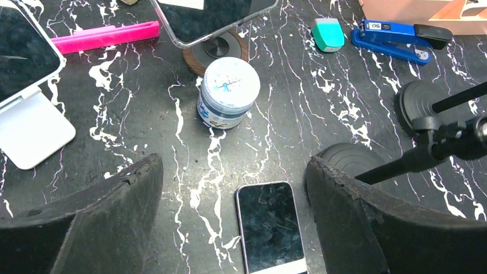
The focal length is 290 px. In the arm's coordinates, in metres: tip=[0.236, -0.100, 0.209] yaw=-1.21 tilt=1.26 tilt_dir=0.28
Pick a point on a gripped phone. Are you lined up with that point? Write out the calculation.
Gripped phone: at (11, 56)
Going straight down, the gripper lands at: (193, 204)
Gap right in the image ≈ -0.173 m
Gap up in the image ≈ 0.108 m
Image right, in the arm's axes = (cos(yaw), sin(yaw)) = (cos(-1.21), sin(-1.21)) = (0.353, -0.936)
Image up, in the arm's axes = (-sin(yaw), cos(yaw)) = (0.936, 0.353)
Move = gap right × image right + gap up × image up = -0.173 × (0.353, -0.936) + 0.108 × (0.936, 0.353) = (0.040, 0.200) m
New position = tip + move = (0.236, -0.100) + (0.040, 0.200) = (0.276, 0.100) m
Distance to move = √(0.040² + 0.200²) = 0.204 m
Lined up (within 0.02 m)? 0.204 ≥ 0.02, so no
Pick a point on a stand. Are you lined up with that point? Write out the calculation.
Stand: at (225, 46)
Going straight down, the gripper lands at: (193, 204)
Gap right in the image ≈ 0.030 m
Gap up in the image ≈ 0.214 m
Image right, in the arm's axes = (cos(yaw), sin(yaw)) = (cos(-1.21), sin(-1.21)) = (0.353, -0.936)
Image up, in the arm's axes = (-sin(yaw), cos(yaw)) = (0.936, 0.353)
Move = gap right × image right + gap up × image up = 0.030 × (0.353, -0.936) + 0.214 × (0.936, 0.353) = (0.211, 0.047) m
New position = tip + move = (0.236, -0.100) + (0.211, 0.047) = (0.447, -0.053) m
Distance to move = √(0.211² + 0.047²) = 0.216 m
Lined up (within 0.02 m)? 0.216 ≥ 0.02, so no
